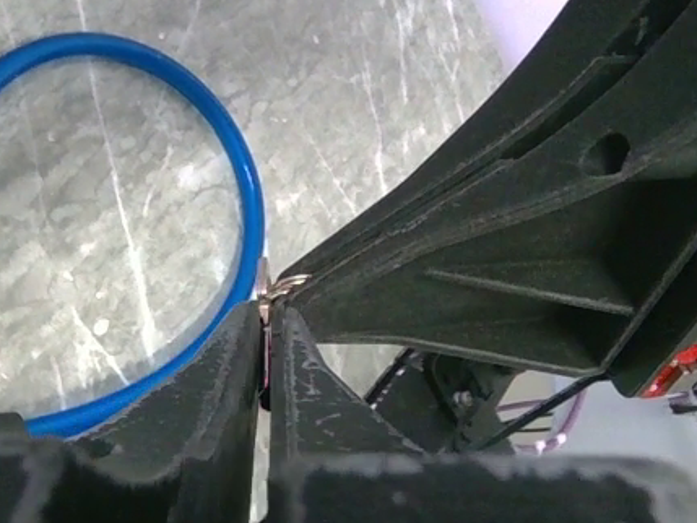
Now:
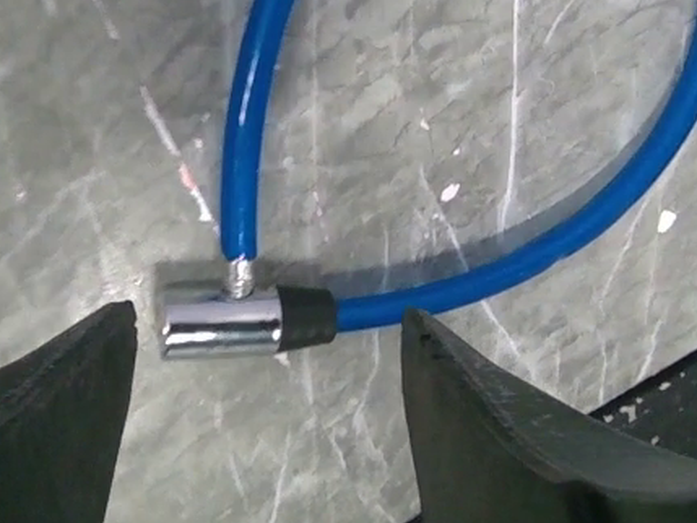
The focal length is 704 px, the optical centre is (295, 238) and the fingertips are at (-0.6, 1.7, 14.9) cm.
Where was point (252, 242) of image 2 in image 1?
out of view
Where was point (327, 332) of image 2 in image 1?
[19, 440]
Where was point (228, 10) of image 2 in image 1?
out of view
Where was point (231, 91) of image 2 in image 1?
out of view
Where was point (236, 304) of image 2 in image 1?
out of view
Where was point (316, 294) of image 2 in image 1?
[4, 415]
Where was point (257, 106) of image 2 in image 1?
out of view
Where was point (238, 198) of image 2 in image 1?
out of view
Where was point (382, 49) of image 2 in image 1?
[23, 222]
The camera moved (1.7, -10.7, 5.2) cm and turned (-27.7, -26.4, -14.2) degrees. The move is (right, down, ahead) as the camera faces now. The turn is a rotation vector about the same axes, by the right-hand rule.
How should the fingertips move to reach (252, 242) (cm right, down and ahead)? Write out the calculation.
Match in image 1: out of view, so can't triangulate
Estimated depth ≈ 23.1 cm
Right of the camera = (x − centre x) × depth / focal length = (252 − 295) × 23.1 / 704 = -1.4 cm
Down from the camera = (y − centre y) × depth / focal length = (242 − 238) × 23.1 / 704 = 0.1 cm
Offset = (right, down, depth) − fingertips = (-1.4, 0.1, 23.1) − (-0.6, 1.7, 14.9) = (-0.8, -1.6, 8.2) cm
Between the fingers? no
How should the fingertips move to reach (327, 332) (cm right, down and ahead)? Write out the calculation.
Match in image 1: (19, 440)
Lens distortion: small
With the camera's turn undone = (19, 440) rotated by (27.7, 26.4, 14.2) degrees = (364, 58)
Parallax in y = 58 − 332 = -274 px
Pixels from centre = 58 − 238 = -180 px
Depth = (focal length × move down − pixels from centre × move ahead) / parallax = (704 × (-10.7) − (-180) × 5.2) / (-274) = (-7532.8 − (-936)) / (-274) = -6596.8 / (-274) = 24.1 cm
Right of the camera = (x − centre x) × depth / focal length = (327 − 295) × 24.1 / 704 = 1.1 cm
Down from the camera = (y − centre y) × depth / focal length = (332 − 238) × 24.1 / 704 = 3.2 cm
Offset = (right, down, depth) − fingertips = (1.1, 3.2, 24.1) − (-0.6, 1.7, 14.9) = (1.7, 1.5, 9.2) cm
Between the fingers? no
